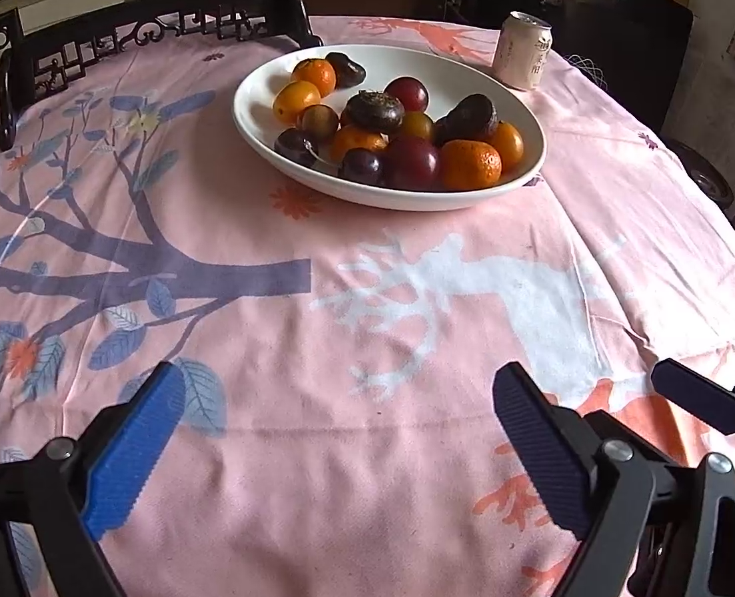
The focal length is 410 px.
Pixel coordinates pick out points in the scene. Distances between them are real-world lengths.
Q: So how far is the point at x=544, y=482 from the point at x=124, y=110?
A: About 41.4 centimetres.
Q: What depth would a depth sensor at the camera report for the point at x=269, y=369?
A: About 19.2 centimetres.
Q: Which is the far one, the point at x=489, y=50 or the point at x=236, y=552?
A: The point at x=489, y=50.
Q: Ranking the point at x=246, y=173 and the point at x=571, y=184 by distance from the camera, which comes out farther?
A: The point at x=571, y=184.
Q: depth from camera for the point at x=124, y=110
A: About 30.8 centimetres.
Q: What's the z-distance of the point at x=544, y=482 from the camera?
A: About 8.4 centimetres.
